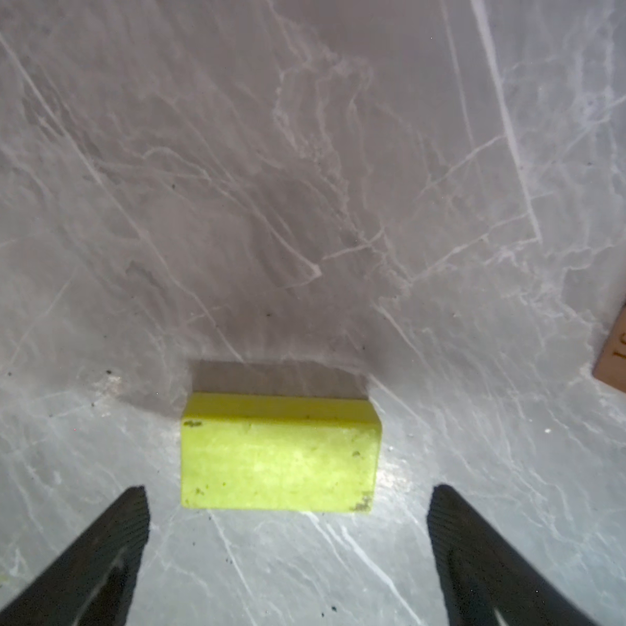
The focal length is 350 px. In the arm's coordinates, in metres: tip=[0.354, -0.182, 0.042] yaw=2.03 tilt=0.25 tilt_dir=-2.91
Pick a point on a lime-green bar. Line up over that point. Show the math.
Lime-green bar: pixel (278, 455)
Going straight down, the gripper lands at: (284, 476)
Gap right in the picture ≈ -0.001 m
Gap up in the picture ≈ 0.006 m
Picture right, in the arm's axes = (cos(yaw), sin(yaw)) = (cos(2.03), sin(2.03)) = (-0.443, 0.896)
Picture up, in the arm's axes = (-sin(yaw), cos(yaw)) = (-0.896, -0.443)
Move = gap right × picture right + gap up × picture up = -0.001 × (-0.443, 0.896) + 0.006 × (-0.896, -0.443) = (-0.005, -0.004) m
New position = tip + move = (0.354, -0.182) + (-0.005, -0.004) = (0.349, -0.186) m
Distance to move = √((-0.005)² + (-0.004)²) = 0.006 m
Lined up before moving (within 0.02 m)? 0.006 < 0.02, so yes
